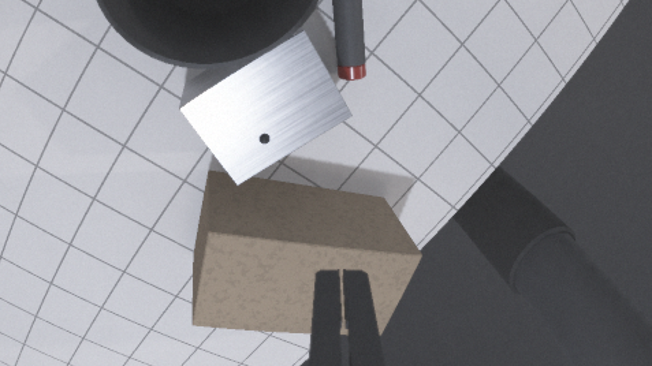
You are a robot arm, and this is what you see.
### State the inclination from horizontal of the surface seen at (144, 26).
85°

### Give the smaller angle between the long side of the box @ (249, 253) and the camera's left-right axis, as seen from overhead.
17°

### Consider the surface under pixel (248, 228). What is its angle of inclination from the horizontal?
90°

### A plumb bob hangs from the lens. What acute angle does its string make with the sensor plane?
58°

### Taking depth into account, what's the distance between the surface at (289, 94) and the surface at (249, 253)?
4 in

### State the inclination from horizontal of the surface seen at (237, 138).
0°

